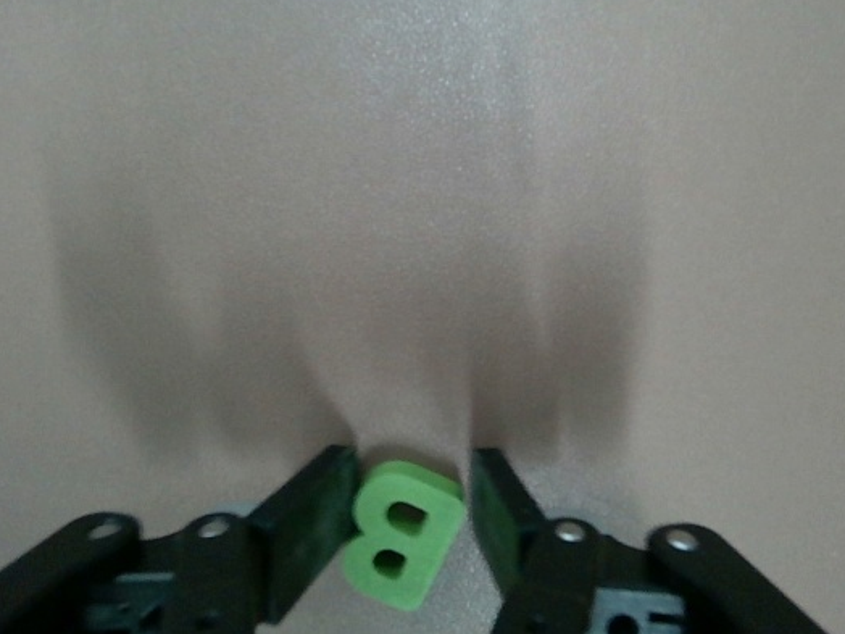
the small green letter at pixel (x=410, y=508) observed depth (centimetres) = 14.7
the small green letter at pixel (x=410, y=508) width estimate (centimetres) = 2.3
